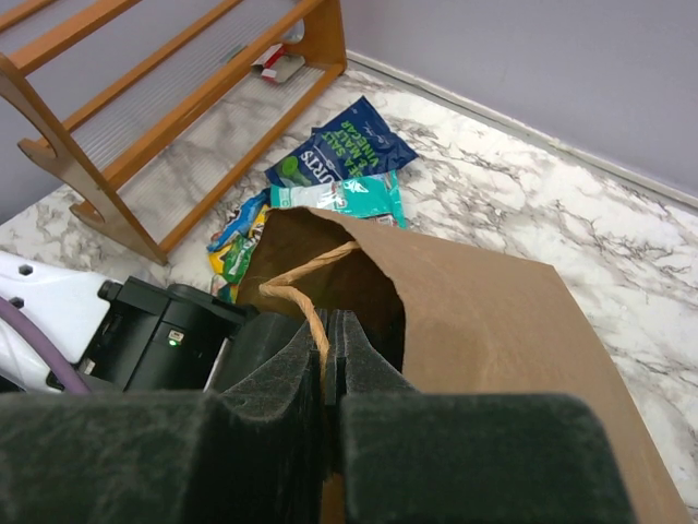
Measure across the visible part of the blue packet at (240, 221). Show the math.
Real span ≈ 10.9 cm
Opposite edges: (215, 251), (268, 189)
Span in the image = √((268 − 215)² + (251 − 189)²) = 82 px
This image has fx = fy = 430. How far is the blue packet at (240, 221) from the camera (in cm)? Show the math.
Depth = focal length × real span ÷ span in the image = 430 × 10.9 ÷ 82 = 57.2 cm
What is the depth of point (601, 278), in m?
0.508
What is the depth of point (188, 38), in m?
0.619
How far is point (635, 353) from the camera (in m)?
0.454
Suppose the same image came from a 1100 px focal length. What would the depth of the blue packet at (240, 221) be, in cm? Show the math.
Depth = focal length × real span ÷ span in the image = 1100 × 10.9 ÷ 82 = 146.2 cm
